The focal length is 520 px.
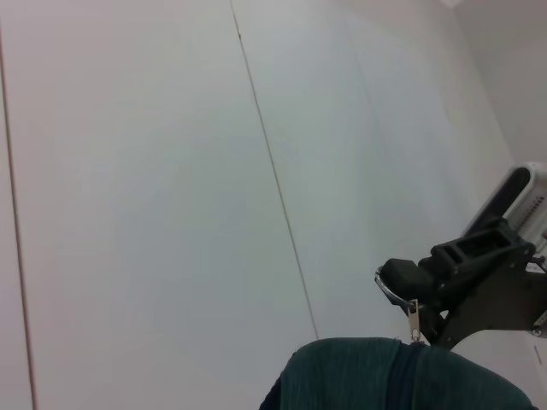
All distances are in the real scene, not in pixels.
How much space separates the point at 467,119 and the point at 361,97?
0.502 metres

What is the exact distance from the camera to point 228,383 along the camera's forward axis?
22.54 inches

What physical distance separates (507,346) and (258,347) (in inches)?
26.30

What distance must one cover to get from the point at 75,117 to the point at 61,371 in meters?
0.266

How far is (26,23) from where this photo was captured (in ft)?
1.863

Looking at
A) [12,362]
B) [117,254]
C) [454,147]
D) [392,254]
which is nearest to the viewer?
[12,362]

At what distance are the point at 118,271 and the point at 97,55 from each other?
0.872 ft

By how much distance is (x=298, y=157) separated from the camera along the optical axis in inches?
32.45

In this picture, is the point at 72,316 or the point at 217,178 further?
the point at 217,178

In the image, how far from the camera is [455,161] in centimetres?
124.5

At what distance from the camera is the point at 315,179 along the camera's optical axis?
83.1 centimetres

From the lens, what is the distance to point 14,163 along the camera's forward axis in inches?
19.55

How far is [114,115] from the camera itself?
0.603m

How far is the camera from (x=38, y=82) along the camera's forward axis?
0.550 meters

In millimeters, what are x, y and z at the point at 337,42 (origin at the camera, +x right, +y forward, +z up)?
(141, 1068, 339)

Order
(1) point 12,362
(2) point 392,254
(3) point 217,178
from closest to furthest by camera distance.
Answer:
(1) point 12,362, (3) point 217,178, (2) point 392,254

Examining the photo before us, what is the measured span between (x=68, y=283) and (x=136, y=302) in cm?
7.1

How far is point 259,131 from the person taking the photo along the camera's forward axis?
0.780 m

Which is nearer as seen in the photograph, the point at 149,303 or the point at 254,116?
the point at 149,303

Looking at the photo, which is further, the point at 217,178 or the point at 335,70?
the point at 335,70

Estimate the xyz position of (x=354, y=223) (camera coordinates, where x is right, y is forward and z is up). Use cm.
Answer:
(14.2, 85.7, -2.6)

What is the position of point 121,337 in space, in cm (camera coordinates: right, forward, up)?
(-14.1, 50.6, -12.6)

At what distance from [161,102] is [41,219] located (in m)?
0.236
